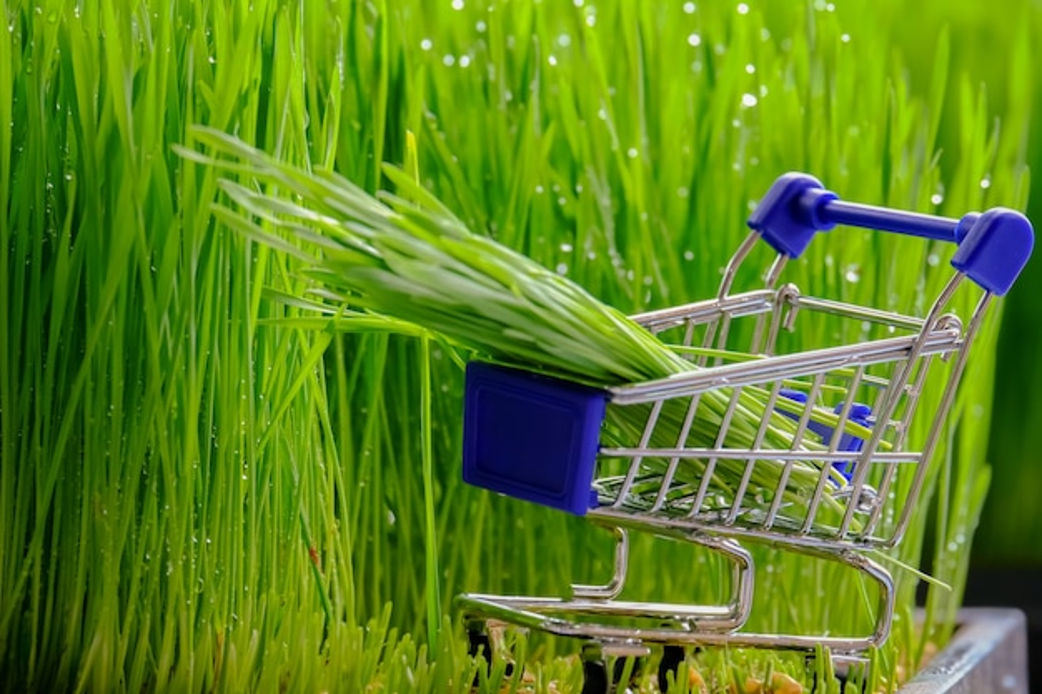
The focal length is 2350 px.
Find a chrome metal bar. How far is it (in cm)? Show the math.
Position in the image: (783, 368)
Endpoints: (610, 395), (959, 338)
Size in the image = sqrt((959 - 610)^2 + (395 - 338)^2) = 354 px
Real size ≈ 7.4 cm
Depth = focal length * real size / size in the image = 2350 * 7.4 / 354 = 49.1 cm
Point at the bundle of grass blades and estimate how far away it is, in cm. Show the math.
Position in the image: (478, 298)
Endpoints: (178, 148), (818, 468)
Size in the image = sqrt((818 - 178)^2 + (468 - 148)^2) = 716 px
Real size ≈ 14.3 cm
Depth = focal length * real size / size in the image = 2350 * 14.3 / 716 = 46.9 cm
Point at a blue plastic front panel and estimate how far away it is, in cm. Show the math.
Position in the image: (531, 436)
Endpoints: (466, 383), (590, 485)
Size in the image = sqrt((590 - 466)^2 + (485 - 383)^2) = 161 px
Real size ≈ 3.3 cm
Depth = focal length * real size / size in the image = 2350 * 3.3 / 161 = 48.2 cm
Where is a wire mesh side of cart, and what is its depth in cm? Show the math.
Position in the image: (784, 421)
Endpoints: (598, 465), (957, 378)
Size in the image = sqrt((957 - 598)^2 + (465 - 378)^2) = 369 px
Real size ≈ 8.2 cm
Depth = focal length * real size / size in the image = 2350 * 8.2 / 369 = 52.2 cm
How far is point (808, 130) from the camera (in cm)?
64.9
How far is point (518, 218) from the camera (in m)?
0.622
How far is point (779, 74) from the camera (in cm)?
65.6
